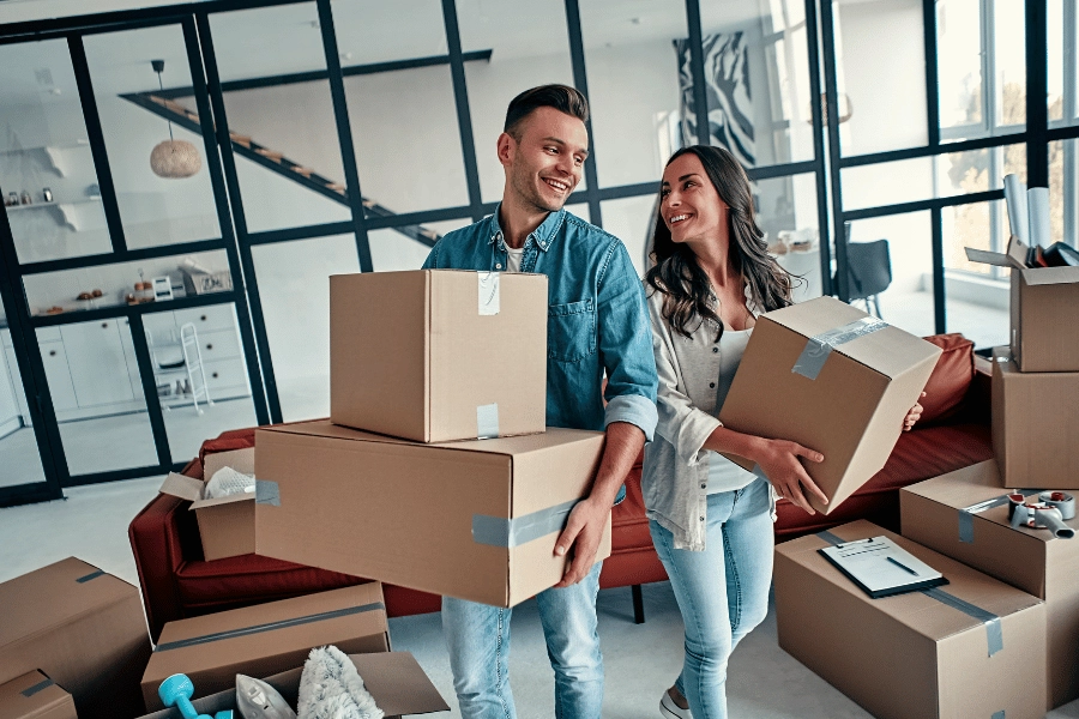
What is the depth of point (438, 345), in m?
0.96
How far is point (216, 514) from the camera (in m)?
1.99
